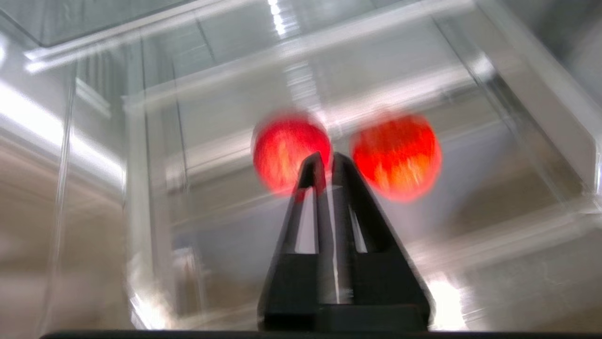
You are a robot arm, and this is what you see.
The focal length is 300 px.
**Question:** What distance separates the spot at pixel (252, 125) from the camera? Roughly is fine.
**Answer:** 40 centimetres

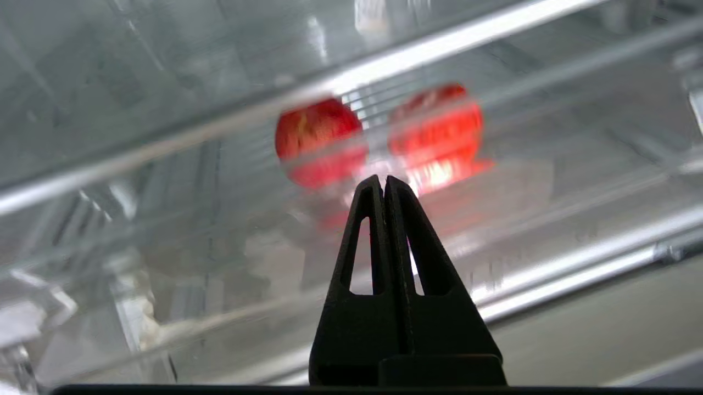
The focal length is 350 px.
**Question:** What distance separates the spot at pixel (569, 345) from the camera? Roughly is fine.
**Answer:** 25 centimetres

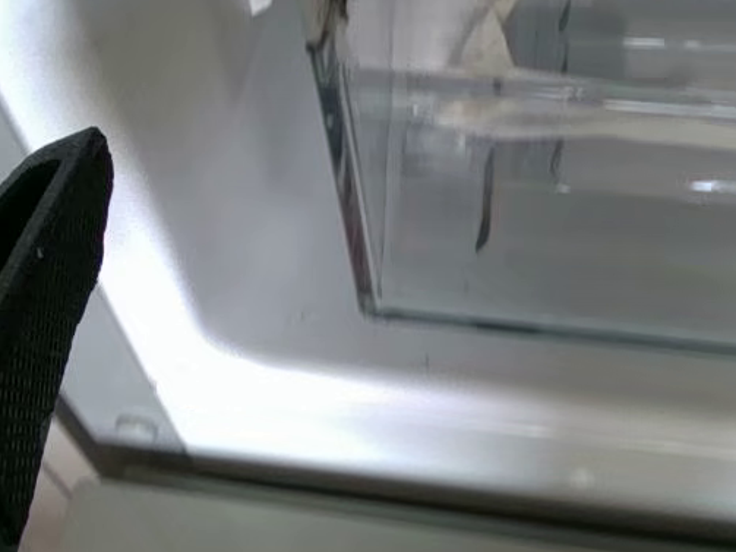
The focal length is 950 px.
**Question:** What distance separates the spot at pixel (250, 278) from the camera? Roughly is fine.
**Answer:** 21 centimetres

